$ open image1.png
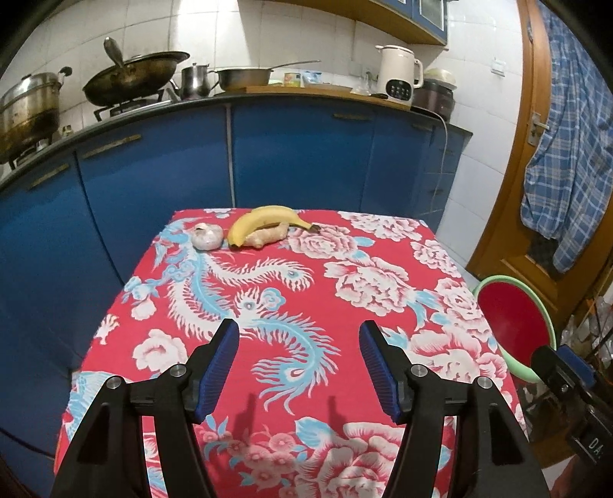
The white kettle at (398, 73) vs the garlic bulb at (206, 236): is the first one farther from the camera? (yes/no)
Yes
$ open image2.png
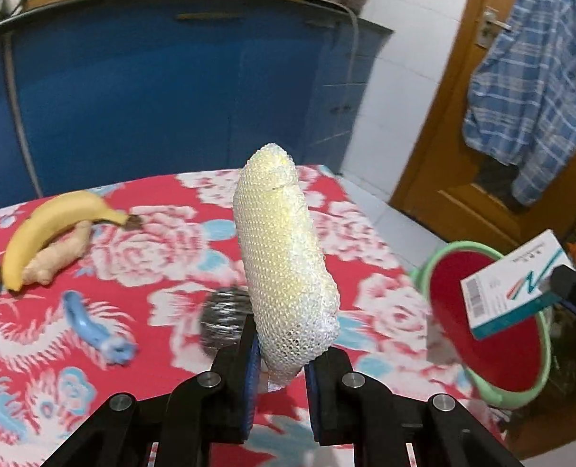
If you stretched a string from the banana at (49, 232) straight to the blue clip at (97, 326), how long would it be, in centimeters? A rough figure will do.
12
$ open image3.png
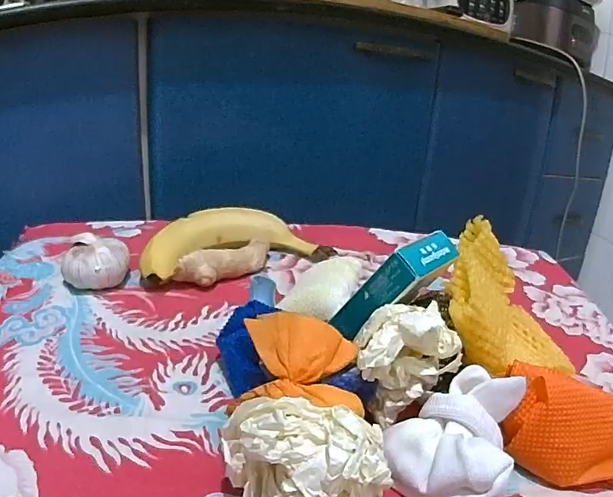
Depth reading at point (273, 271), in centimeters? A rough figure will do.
41
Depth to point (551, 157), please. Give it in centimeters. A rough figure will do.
104
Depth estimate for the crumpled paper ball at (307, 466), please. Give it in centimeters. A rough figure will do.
16
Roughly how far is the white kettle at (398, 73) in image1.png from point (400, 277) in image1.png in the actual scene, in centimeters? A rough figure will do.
90
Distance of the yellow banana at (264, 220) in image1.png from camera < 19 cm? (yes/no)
No
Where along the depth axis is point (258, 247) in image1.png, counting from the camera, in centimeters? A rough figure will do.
38
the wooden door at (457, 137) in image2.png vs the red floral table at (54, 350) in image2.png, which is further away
wooden door
